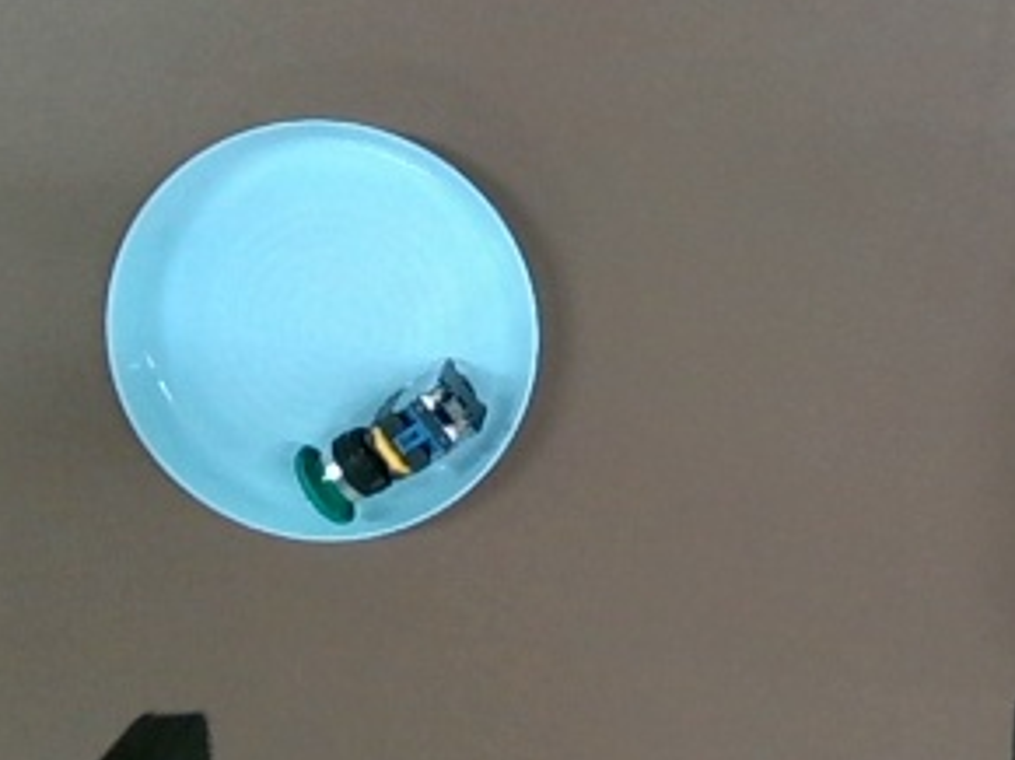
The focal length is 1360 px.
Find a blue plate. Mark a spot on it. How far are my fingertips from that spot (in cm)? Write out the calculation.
Where the fingertips would meet: pixel (623, 734), depth: about 16.4 cm
Blue plate: pixel (302, 274), depth: about 59.3 cm
Forward = object depth - fingertip depth = 59.3 - 16.4 = 42.9 cm
Right of the fingertips: about -16.7 cm
Down from the fingertips: about -3.9 cm
Straight-line distance = sqrt(forward^2 + right^2 + down^2) = sqrt(42.9^2 + (-16.7)^2 + (-3.9)^2) = 46.2 cm
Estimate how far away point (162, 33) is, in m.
0.580
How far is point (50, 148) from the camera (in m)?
0.585
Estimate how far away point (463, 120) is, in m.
0.587
